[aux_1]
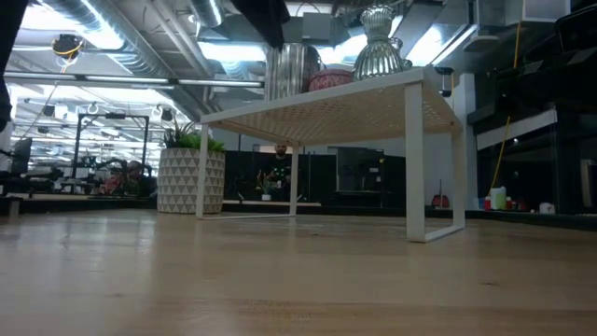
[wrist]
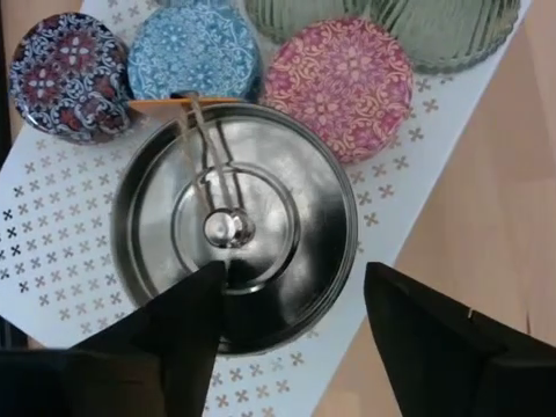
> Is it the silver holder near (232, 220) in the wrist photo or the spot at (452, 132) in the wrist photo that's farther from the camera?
spot at (452, 132) in the wrist photo
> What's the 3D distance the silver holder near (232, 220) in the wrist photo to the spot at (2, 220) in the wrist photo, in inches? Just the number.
7.6
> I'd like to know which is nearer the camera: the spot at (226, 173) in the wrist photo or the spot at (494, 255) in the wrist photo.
spot at (226, 173) in the wrist photo
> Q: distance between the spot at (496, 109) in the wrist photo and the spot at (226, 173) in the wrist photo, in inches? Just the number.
12.2
